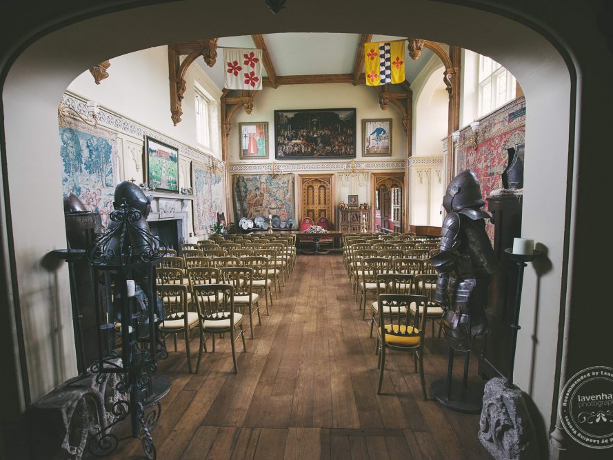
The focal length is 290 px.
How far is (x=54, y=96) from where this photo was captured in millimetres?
2087

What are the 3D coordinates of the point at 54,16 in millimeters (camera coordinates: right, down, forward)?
(-1441, -1216, 1661)

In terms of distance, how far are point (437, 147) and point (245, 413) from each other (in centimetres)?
1219

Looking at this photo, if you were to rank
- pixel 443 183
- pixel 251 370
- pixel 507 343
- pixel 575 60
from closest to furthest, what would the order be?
pixel 575 60 → pixel 507 343 → pixel 251 370 → pixel 443 183

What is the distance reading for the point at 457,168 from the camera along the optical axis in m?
8.79

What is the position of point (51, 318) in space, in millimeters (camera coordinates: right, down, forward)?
(-1777, 615, 2026)

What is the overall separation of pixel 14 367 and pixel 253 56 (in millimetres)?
7793

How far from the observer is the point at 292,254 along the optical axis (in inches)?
326

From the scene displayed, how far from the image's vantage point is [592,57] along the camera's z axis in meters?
1.62

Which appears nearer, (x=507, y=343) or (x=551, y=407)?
(x=551, y=407)

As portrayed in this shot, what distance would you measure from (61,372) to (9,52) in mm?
2099

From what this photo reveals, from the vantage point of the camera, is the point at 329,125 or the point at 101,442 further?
the point at 329,125

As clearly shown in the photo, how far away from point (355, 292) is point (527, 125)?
4189mm

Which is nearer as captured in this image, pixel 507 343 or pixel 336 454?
pixel 336 454

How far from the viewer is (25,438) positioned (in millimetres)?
1818

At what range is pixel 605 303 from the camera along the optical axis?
5.48 ft

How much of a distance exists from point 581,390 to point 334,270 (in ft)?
21.2

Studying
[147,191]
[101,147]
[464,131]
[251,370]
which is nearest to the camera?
[251,370]

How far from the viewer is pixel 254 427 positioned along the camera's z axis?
223cm

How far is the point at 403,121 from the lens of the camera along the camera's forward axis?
12486 mm

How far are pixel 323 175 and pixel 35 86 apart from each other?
1172 centimetres

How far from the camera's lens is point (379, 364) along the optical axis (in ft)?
10.2

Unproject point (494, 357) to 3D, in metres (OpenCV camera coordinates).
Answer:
(1.68, 1.14, 2.59)
